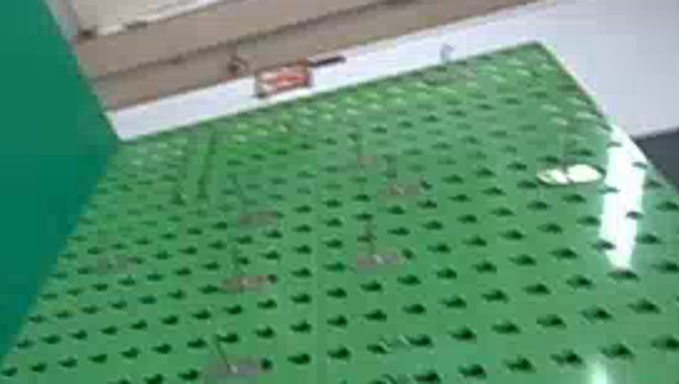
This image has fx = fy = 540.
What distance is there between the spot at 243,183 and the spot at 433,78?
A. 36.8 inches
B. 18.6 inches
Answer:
B.
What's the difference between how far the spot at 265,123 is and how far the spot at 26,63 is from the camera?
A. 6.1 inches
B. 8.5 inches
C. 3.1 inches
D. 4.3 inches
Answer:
B.
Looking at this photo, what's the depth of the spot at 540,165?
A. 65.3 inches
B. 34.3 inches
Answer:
B.
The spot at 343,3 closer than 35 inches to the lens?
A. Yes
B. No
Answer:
B.
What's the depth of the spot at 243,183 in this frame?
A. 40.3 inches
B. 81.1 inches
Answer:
A.
